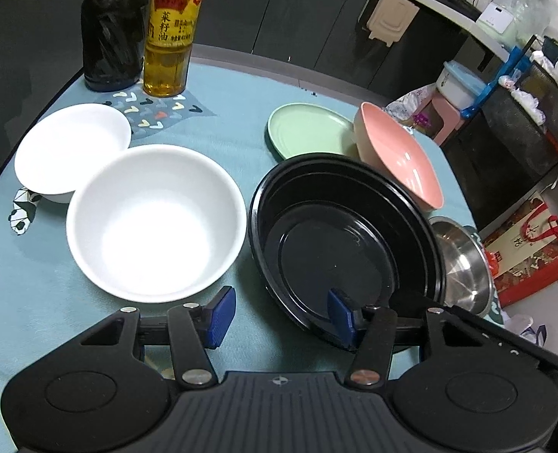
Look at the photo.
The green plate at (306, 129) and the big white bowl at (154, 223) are 8.1 in apart.
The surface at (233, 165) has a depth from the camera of 10.1 in.
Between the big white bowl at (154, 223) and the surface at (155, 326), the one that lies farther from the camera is the big white bowl at (154, 223).
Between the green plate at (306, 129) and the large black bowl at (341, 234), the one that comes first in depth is the large black bowl.
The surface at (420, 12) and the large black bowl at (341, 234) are 56.0 in apart.
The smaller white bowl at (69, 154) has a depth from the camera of 7.5 in.
